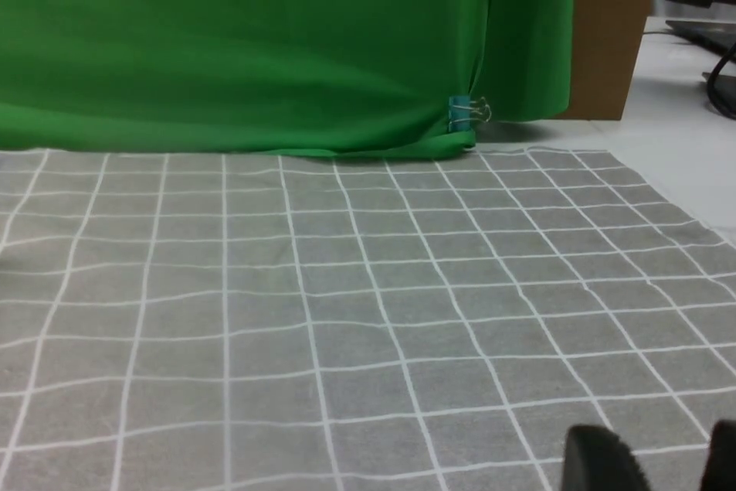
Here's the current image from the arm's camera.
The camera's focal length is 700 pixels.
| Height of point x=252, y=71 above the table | 59mm |
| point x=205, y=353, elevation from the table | 0mm |
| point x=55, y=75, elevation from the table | 44mm |
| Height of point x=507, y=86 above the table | 49mm |
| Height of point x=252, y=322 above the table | 0mm |
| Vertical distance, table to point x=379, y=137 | 15mm |
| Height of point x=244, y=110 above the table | 28mm |
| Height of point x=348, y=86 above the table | 53mm |
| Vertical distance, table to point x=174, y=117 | 17mm |
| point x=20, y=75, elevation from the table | 42mm |
